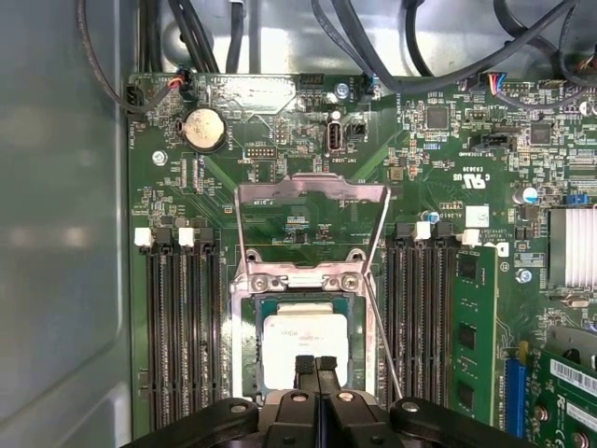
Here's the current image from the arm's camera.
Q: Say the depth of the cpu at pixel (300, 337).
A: It's 181 mm away.
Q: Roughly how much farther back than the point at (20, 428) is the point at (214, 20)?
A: Something like 94 mm.
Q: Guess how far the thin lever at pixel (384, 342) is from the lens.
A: Maybe 194 mm.
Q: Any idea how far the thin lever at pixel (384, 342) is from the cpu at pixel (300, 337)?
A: The distance is about 46 mm.
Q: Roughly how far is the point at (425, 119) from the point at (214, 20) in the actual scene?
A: 130 mm
